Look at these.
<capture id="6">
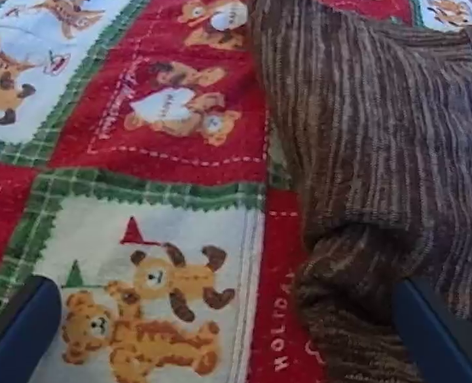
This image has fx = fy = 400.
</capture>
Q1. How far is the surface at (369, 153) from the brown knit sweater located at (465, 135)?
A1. I get 0.060 meters.

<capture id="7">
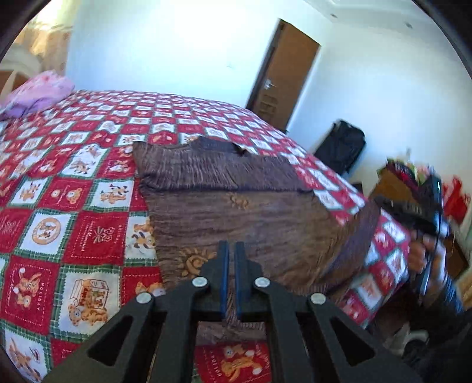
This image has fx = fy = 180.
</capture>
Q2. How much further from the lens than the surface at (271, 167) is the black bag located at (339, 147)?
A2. Around 1.347 meters, I think.

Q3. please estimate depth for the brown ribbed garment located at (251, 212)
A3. Estimated at 0.314 meters.

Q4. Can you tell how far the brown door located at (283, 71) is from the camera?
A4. 2.011 meters or so.

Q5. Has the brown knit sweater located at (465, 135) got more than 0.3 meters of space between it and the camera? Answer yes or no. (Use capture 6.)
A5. No.

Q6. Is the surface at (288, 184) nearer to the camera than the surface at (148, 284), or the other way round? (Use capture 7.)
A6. I'd say the surface at (148, 284).

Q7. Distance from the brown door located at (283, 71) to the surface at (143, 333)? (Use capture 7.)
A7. My estimate is 2.852 meters.

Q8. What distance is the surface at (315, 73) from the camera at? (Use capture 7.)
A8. Approximately 2.137 meters.

